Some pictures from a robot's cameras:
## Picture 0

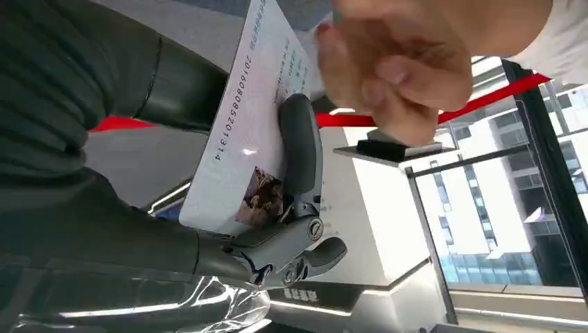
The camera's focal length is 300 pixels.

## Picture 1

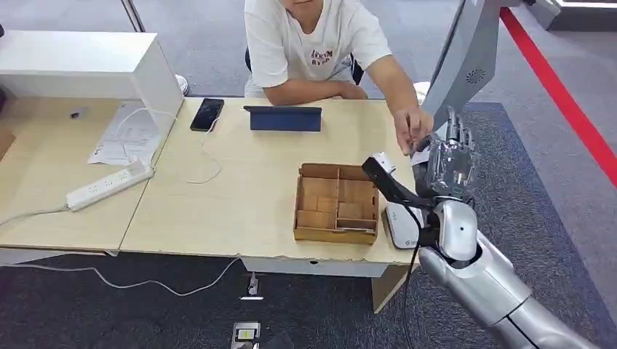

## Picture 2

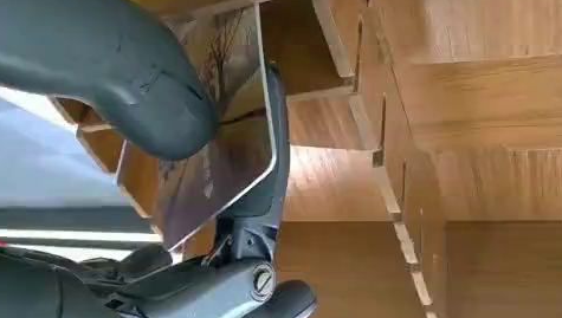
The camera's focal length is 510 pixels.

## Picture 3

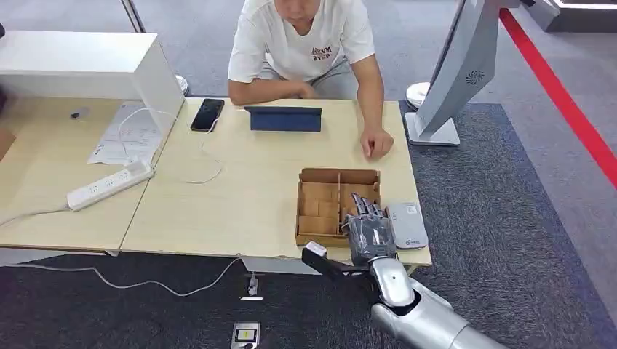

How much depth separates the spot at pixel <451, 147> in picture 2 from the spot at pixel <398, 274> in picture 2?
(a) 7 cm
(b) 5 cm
b
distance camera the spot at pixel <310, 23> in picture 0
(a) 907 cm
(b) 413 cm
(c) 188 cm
c
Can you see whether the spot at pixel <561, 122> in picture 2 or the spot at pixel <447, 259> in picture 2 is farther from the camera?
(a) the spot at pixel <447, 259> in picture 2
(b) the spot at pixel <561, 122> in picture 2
a
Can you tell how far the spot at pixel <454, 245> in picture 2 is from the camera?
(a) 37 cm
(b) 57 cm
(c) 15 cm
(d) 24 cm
d
